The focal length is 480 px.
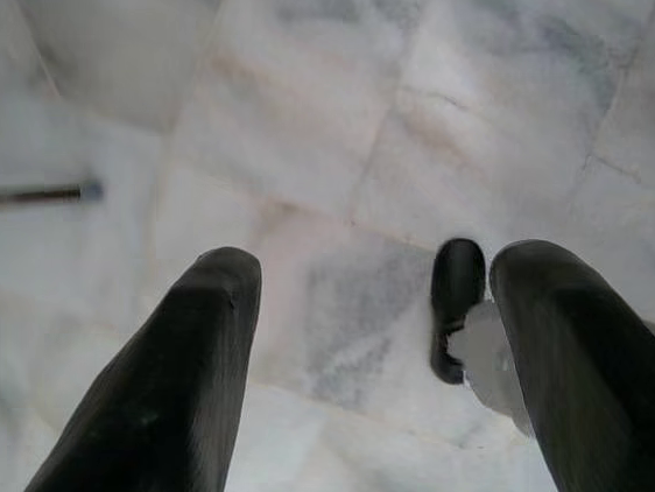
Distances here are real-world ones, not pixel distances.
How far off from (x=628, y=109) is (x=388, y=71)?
0.32 meters

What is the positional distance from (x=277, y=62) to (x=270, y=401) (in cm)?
46.5

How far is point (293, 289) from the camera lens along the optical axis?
653 millimetres

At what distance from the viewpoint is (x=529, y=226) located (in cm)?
62.2

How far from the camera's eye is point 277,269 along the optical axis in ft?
2.14

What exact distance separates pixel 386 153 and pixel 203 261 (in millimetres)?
565

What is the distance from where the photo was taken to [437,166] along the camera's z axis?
2.064 ft

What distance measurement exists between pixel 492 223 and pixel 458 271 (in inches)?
3.30

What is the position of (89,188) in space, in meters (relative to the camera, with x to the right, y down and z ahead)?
(-0.331, -0.080, 0.674)

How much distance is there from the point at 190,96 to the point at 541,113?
1.553 ft

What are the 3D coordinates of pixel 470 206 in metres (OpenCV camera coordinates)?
(0.192, -0.052, 0.627)

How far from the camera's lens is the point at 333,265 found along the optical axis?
646 mm

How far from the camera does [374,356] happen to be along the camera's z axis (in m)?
0.65

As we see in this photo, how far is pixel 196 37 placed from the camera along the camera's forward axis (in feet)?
2.14

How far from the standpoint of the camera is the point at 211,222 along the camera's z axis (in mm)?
658

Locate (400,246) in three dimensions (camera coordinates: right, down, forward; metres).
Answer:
(0.099, 0.001, 0.637)

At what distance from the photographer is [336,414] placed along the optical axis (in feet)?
2.16

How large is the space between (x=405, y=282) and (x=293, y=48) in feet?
1.15
